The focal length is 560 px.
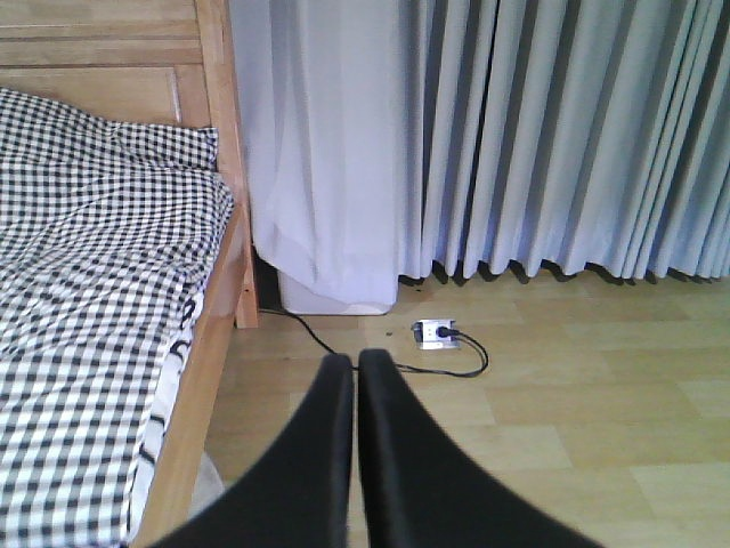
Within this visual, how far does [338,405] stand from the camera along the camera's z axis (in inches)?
3.68

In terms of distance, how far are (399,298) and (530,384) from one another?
19.11 inches

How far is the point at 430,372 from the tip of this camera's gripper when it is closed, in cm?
140.9

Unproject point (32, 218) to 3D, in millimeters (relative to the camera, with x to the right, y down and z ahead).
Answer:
(-610, -62, 1084)

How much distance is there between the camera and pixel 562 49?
152.3 centimetres

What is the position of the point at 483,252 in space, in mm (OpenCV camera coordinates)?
(419, 7, 1827)

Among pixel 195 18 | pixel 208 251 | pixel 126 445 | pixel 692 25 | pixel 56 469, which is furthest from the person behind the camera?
pixel 692 25

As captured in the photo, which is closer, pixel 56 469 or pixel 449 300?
pixel 56 469

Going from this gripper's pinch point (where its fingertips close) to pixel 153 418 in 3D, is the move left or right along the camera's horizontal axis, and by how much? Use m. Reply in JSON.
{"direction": "left", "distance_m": 0.242}

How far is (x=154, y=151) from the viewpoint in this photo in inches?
50.68

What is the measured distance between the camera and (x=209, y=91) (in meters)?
1.297

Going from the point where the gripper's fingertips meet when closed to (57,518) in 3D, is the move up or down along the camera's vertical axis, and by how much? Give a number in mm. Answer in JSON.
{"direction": "down", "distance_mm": 223}

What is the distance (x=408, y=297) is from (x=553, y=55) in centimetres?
80.3

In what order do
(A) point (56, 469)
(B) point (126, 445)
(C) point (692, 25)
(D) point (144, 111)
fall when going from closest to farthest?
(A) point (56, 469)
(B) point (126, 445)
(D) point (144, 111)
(C) point (692, 25)

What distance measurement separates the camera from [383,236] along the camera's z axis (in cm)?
155.2

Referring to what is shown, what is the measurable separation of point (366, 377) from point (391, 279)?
4.965 ft

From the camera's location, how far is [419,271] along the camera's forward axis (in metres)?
1.777

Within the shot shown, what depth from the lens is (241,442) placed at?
1.283 metres

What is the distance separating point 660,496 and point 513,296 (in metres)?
0.728

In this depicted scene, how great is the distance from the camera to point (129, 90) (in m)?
1.293

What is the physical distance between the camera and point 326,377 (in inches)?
4.15

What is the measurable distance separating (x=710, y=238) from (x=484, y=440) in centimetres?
104.5

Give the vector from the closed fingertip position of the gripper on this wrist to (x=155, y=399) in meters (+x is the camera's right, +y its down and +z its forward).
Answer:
(-0.244, 0.152, 0.581)

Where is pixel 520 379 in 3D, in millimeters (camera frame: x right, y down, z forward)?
(431, 331, 1463)

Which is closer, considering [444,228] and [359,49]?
[359,49]

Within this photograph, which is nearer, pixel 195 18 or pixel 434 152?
pixel 195 18

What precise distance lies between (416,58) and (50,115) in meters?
0.871
